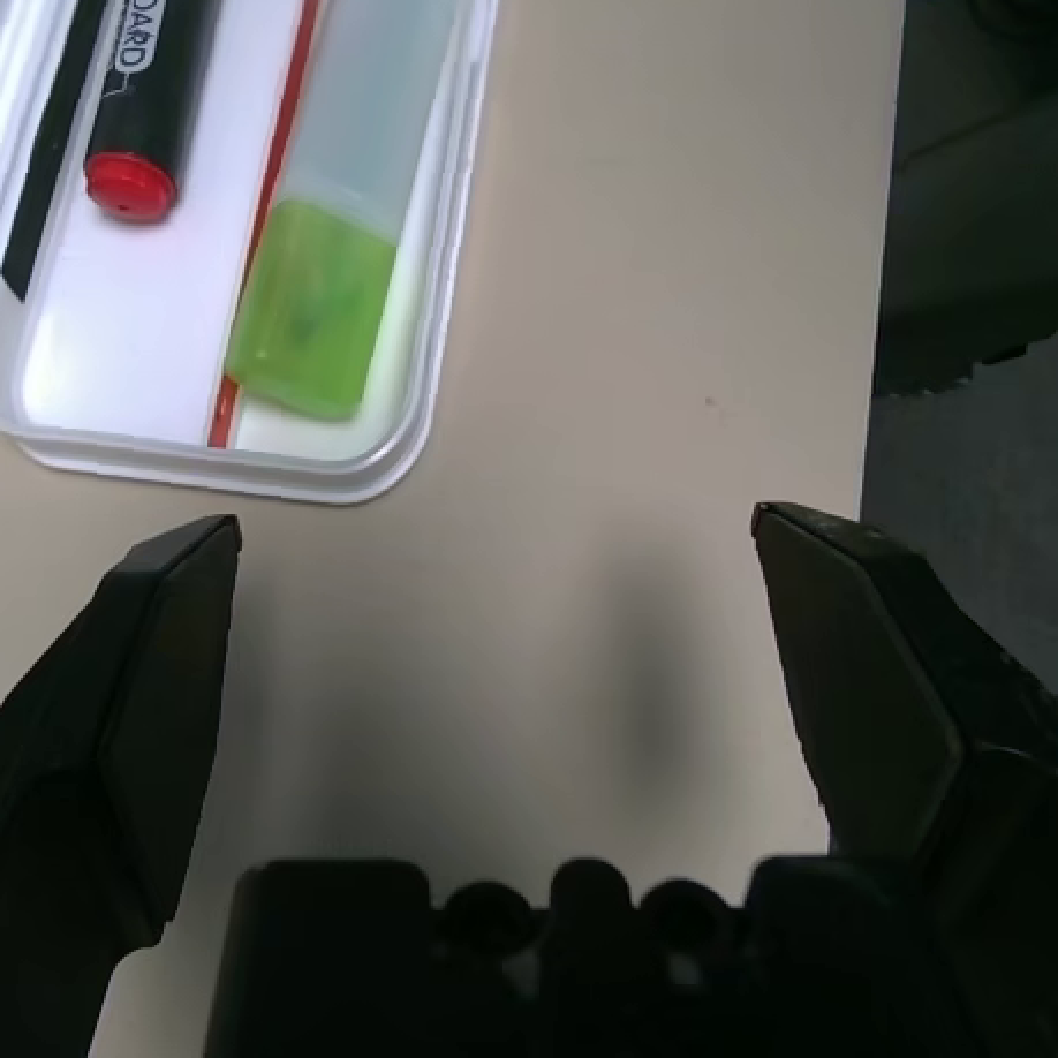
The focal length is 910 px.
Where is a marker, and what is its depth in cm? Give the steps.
Pixel: (160, 56)
Edge pixels: (110, 71), (200, 91)
Size in the image = sqrt((200 - 110)^2 + (91 - 71)^2) = 92 px
Actual size ≈ 1.8 cm
Distance from the camera = focal length * actual size / size in the image = 910 * 1.8 / 92 = 17.8 cm
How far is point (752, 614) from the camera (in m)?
0.17
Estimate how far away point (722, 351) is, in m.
0.18
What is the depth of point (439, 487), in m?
0.18
